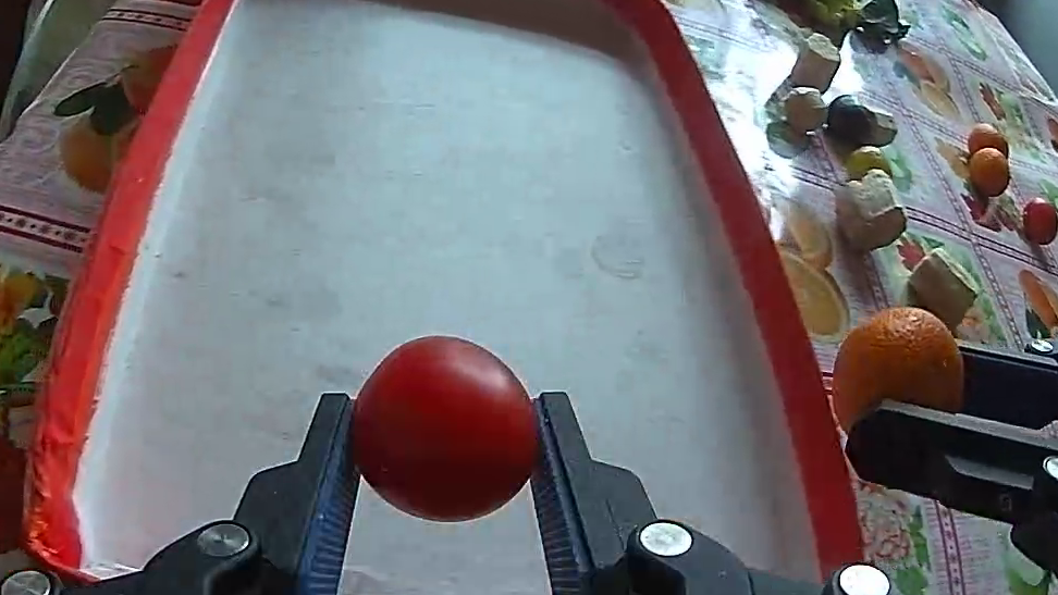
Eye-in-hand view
What would you say the width of the red tomato at x=447, y=441 is?
around 0.031 m
Give the depth of the orange at x=900, y=352 relative to the camera.
around 0.118 m
Which of these is closer to the viewer: the red-rimmed white tray or the red tomato at x=447, y=441?
the red tomato
How far does the red-rimmed white tray at x=398, y=132 sit from the red tomato at x=447, y=441?
around 0.163 m
